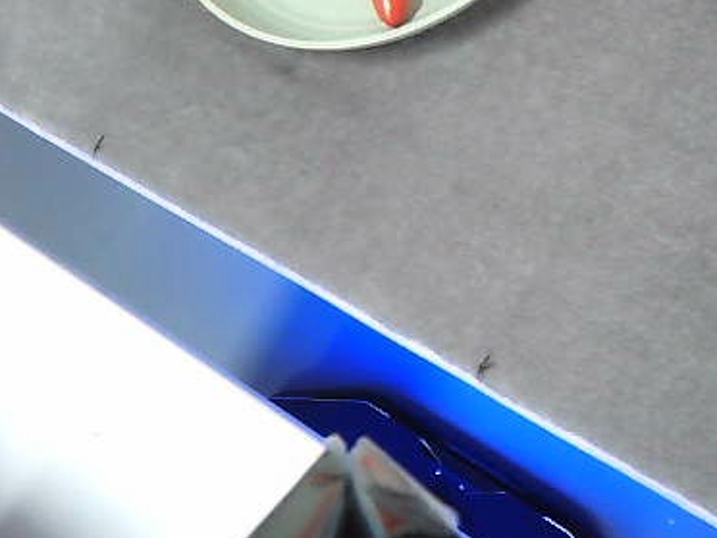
Q1. For this image, is the spot at pixel (x=108, y=436) less than 0.28 meters away from the camera?
(a) No (b) Yes
A1. a

Q2. For this image, is the spot at pixel (x=236, y=12) less than 0.24 meters away from the camera?
(a) Yes (b) No
A2. b

Q3. For this image, is the spot at pixel (x=388, y=469) less than 0.18 meters away from the camera?
(a) No (b) Yes
A3. b

Q4. For this image, is the spot at pixel (x=290, y=195) less than 0.82 meters away from the camera?
(a) Yes (b) No
A4. a

Q5. For this image, is the spot at pixel (x=592, y=68) less than 0.66 meters away from the camera?
(a) Yes (b) No
A5. a

